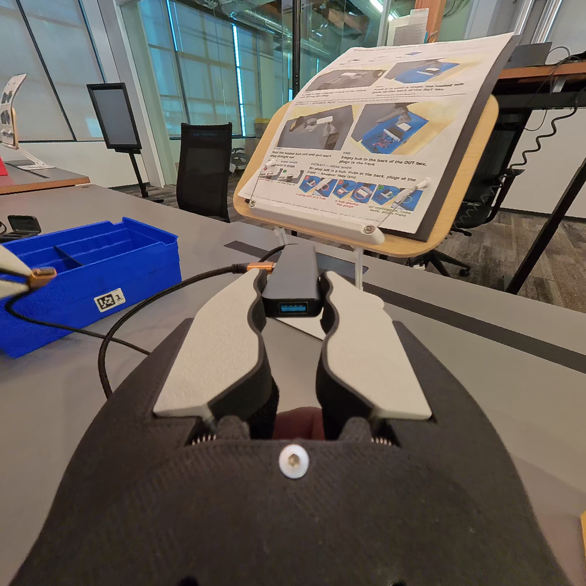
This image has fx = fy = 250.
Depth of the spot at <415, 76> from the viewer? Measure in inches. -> 14.1 in
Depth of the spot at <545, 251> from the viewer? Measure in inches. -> 95.3 in
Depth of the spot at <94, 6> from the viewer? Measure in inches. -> 137.2 in
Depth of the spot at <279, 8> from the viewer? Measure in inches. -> 167.0 in
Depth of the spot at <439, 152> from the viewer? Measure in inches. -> 11.7 in
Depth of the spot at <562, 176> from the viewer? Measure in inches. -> 119.2 in
